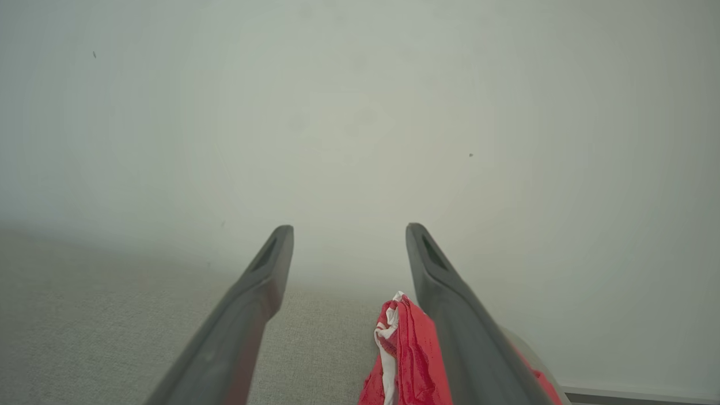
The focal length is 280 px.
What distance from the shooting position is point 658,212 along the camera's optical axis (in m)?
0.46

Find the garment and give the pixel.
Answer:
[410, 354]

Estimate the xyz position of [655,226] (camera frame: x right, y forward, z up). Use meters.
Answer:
(0.511, 0.470, -0.040)

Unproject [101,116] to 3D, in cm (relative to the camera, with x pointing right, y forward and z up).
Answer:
(-40.5, 43.8, 13.6)

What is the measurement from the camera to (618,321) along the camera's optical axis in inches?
21.13

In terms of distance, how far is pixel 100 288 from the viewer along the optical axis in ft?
1.03

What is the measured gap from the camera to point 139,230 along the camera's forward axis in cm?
50.3

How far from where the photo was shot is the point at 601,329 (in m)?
0.54

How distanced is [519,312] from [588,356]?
0.706 ft

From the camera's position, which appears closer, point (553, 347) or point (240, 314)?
point (240, 314)

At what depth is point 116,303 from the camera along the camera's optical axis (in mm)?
297

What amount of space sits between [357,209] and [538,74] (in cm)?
32.8

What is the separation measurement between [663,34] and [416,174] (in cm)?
38.7

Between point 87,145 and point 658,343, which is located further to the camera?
point 658,343

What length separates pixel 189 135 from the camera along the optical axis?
447 mm

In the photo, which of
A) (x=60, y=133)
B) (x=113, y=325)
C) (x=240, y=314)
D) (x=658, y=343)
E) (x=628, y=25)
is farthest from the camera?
(x=658, y=343)

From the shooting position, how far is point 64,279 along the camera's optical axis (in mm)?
311

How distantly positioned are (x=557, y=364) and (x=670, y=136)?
486 mm
